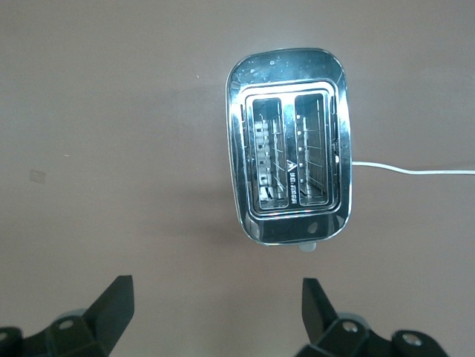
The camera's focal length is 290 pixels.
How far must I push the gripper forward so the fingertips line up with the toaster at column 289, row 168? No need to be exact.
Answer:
Around 8 inches forward.
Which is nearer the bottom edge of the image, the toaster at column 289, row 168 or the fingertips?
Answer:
The fingertips are closer to the bottom edge than the toaster at column 289, row 168.
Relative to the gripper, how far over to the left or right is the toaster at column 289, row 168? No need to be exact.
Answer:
Just about 3 inches right.
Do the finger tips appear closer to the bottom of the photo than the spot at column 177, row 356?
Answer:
No.
